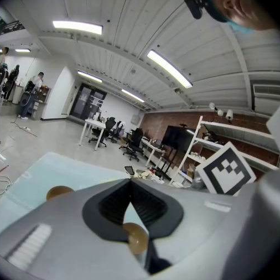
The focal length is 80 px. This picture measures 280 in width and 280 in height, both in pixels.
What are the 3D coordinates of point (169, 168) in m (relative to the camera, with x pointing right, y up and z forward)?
(1.042, -1.004, 2.783)

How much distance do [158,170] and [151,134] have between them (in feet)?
7.122

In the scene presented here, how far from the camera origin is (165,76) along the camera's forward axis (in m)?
2.123

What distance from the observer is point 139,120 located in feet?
17.719

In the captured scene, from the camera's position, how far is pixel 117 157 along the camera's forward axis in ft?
8.239

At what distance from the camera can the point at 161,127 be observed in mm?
3922

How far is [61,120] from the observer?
2.997 meters

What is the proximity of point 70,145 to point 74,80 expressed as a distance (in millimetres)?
3738

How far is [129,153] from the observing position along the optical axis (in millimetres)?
3308

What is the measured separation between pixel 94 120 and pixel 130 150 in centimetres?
190.4

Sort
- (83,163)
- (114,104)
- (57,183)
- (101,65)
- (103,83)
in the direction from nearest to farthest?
1. (57,183)
2. (83,163)
3. (101,65)
4. (103,83)
5. (114,104)

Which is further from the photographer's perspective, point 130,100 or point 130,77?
point 130,100

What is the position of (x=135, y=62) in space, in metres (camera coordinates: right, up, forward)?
(-0.038, 2.016, 1.677)

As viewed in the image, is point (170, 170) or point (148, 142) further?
point (148, 142)

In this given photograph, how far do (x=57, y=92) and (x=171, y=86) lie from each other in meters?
4.246

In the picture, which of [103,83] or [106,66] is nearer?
[106,66]

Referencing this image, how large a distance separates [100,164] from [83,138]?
145.4 cm

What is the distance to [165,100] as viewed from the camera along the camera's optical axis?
11.930 feet

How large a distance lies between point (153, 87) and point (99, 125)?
2.549 metres

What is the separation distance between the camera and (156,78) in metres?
2.066

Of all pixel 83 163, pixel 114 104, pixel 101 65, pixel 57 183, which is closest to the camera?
pixel 57 183

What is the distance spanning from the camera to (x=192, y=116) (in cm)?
273.8

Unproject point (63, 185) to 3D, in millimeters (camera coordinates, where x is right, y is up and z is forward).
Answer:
(-334, -208, 250)
